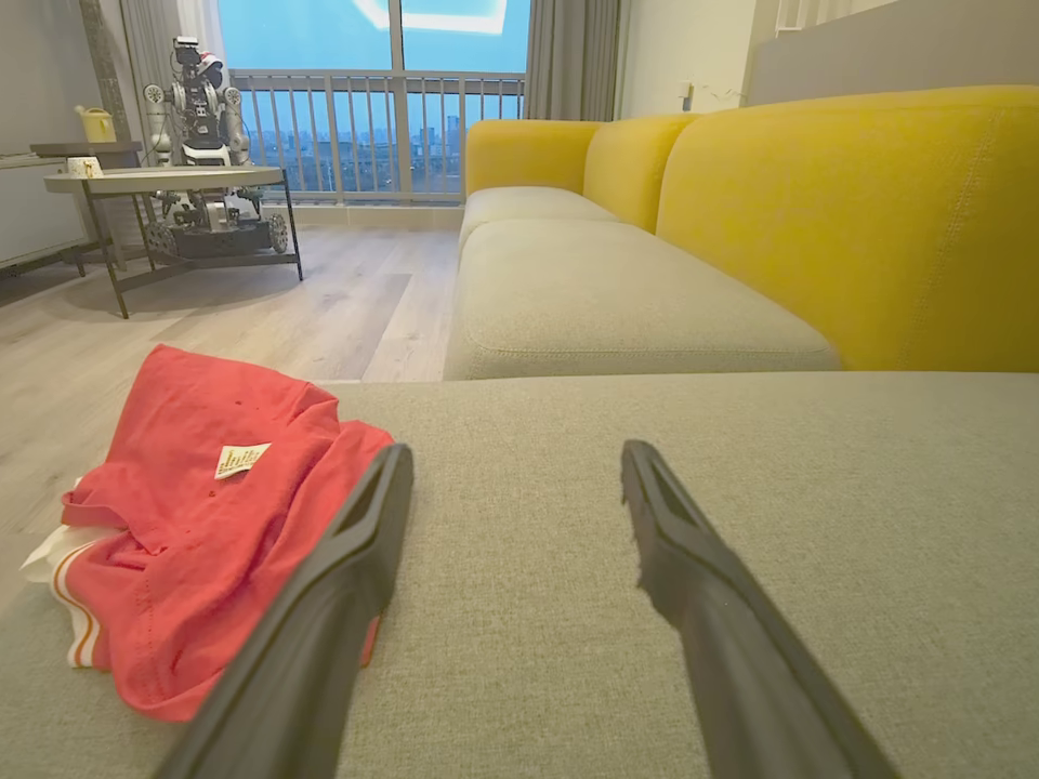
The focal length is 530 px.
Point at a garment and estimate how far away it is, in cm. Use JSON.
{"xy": [173, 582], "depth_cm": 23.5}
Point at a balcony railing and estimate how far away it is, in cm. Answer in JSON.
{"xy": [362, 131], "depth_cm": 363.6}
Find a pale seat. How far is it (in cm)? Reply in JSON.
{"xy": [587, 299], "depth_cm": 81.2}
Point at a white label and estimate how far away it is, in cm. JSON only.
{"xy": [236, 456], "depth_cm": 30.2}
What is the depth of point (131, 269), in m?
2.41
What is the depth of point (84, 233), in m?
2.29
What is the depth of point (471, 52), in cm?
346.8
